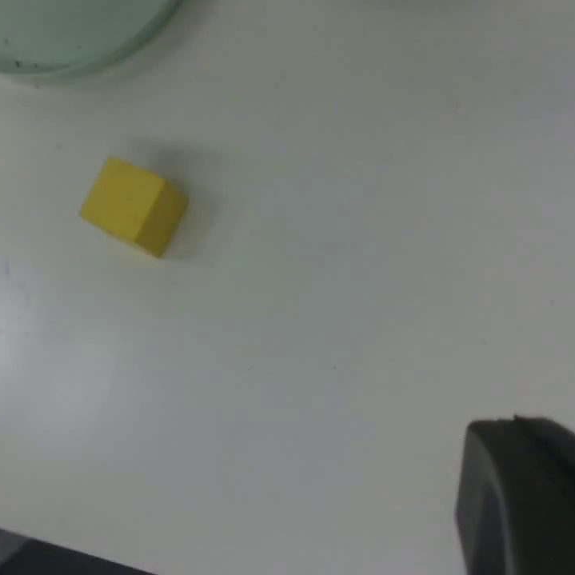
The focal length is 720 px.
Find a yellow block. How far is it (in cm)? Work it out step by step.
Location: (133, 205)
Opposite edges: (94, 184), (176, 225)
Size in the image = √((176 - 94)² + (225 - 184)²) = 92 px
True size ≈ 4.7 cm
Distance from the camera = focal length · true size / size in the image = 720 · 4.7 / 92 = 36.8 cm
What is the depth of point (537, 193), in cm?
34.3
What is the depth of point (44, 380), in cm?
39.1
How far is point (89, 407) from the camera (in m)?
0.38
